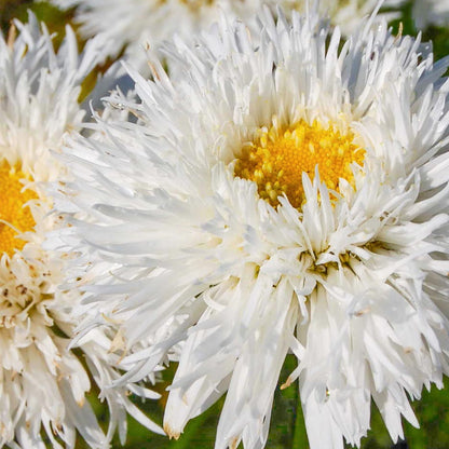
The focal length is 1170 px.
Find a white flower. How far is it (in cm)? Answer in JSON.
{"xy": [315, 228], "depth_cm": 20.3}
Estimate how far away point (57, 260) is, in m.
0.230
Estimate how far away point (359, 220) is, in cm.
20.0
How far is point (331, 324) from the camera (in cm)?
19.9
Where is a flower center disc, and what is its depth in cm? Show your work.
Position in the image: (297, 159)
Edge pixels: (234, 169), (364, 150)
Size in the image = sqrt((364 - 234)**2 + (169 - 150)**2) = 131 px
Actual size ~ 2.5 cm
Distance = focal length * actual size / size in the image = 1170 * 2.5 / 131 = 22.3 cm
